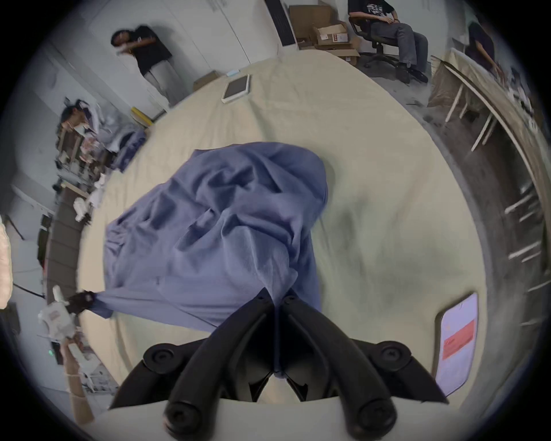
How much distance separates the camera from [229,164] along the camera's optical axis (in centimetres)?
20.9

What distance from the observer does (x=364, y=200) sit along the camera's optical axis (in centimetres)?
16.8

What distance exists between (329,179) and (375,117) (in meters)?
0.151

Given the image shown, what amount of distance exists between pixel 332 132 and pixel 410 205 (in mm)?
148

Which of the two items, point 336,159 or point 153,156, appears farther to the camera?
point 153,156

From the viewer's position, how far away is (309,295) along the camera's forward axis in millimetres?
144

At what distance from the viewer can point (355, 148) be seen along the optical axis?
0.191 m

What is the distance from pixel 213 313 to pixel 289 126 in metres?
0.290

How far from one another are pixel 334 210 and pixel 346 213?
1.4 cm

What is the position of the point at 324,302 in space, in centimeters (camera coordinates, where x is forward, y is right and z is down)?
(14.8, 4.9, 8.3)

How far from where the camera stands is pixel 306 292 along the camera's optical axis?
144 millimetres

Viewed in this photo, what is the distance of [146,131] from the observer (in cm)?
55.4

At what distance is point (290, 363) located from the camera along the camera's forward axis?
0.231 feet

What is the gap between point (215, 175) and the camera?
0.207 metres

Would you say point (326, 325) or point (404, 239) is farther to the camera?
point (404, 239)

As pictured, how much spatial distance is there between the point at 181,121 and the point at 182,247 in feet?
1.432

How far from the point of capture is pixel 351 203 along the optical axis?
0.171 meters

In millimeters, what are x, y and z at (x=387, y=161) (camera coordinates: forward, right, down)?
(172, 146, -78)

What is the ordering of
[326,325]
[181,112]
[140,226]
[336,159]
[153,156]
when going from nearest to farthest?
1. [326,325]
2. [336,159]
3. [140,226]
4. [153,156]
5. [181,112]

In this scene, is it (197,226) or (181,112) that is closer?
(197,226)

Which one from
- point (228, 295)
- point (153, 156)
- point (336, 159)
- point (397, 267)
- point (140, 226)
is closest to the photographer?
point (397, 267)

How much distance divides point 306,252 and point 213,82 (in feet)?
2.272

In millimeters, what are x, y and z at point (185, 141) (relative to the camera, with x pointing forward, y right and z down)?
(331, -221, -195)
